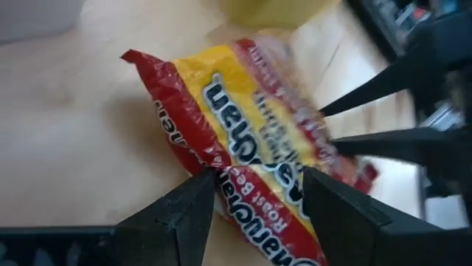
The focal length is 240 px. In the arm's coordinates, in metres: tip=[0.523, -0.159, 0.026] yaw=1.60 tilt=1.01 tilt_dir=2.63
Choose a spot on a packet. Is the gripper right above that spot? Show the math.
Packet: pixel (254, 199)
Going straight down, the gripper lands at: (260, 176)
Offset right in the image ≈ -0.002 m
Offset up in the image ≈ -0.010 m
Image right, in the arm's axes = (cos(yaw), sin(yaw)) = (cos(1.60), sin(1.60)) = (-0.029, 1.000)
Image up, in the arm's axes = (-sin(yaw), cos(yaw)) = (-1.000, -0.029)
Move = offset right × image right + offset up × image up = -0.002 × (-0.029, 1.000) + (-0.010) × (-1.000, -0.029) = (0.010, -0.002) m
New position = tip + move = (0.523, -0.159) + (0.010, -0.002) = (0.533, -0.161) m
Distance to move = √(0.010² + (-0.002)²) = 0.010 m
Lined up (within 0.02 m)? 0.010 < 0.02, so yes
